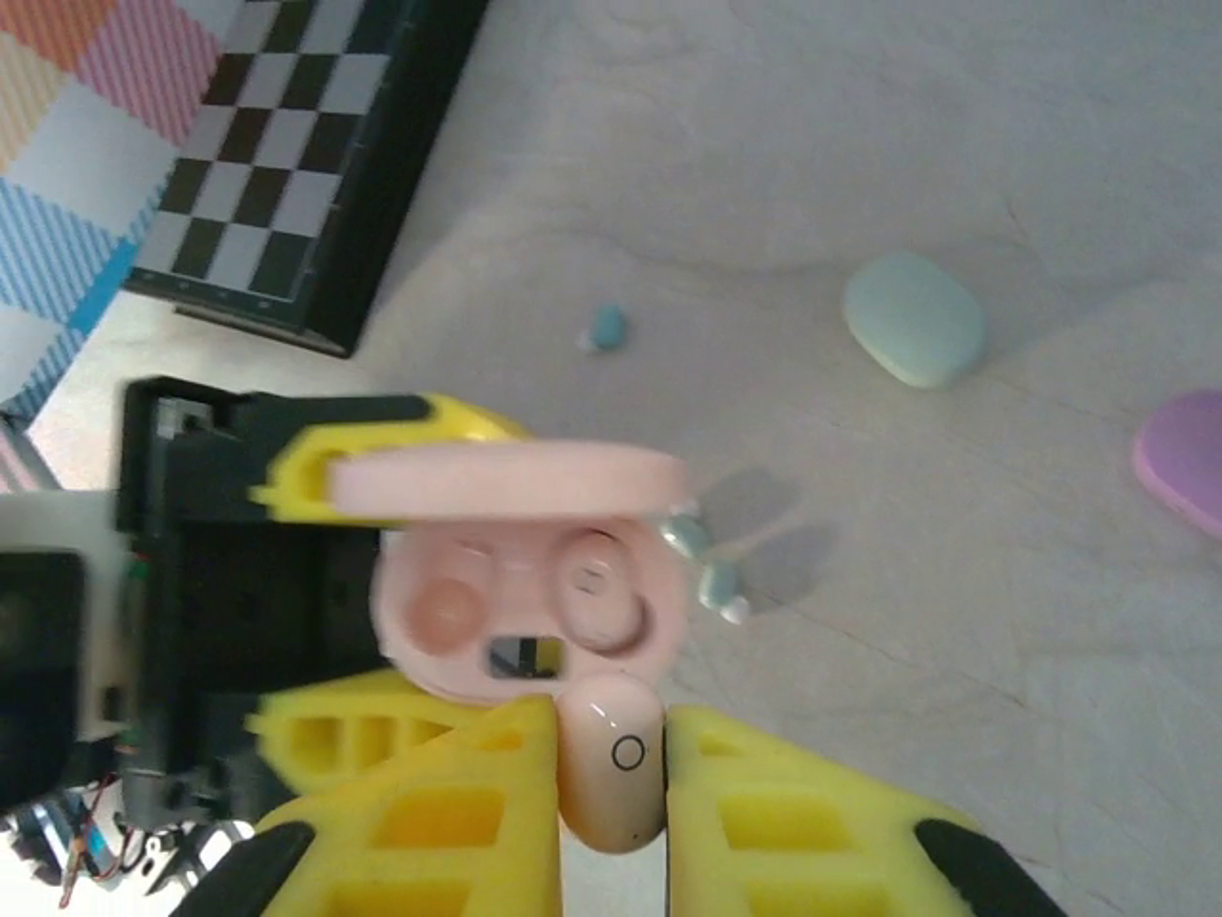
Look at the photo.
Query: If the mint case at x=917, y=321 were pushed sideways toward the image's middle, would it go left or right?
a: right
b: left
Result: b
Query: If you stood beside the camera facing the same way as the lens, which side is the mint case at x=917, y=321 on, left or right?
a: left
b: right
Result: b
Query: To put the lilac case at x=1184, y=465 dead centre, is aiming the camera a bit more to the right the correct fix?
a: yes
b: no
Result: a
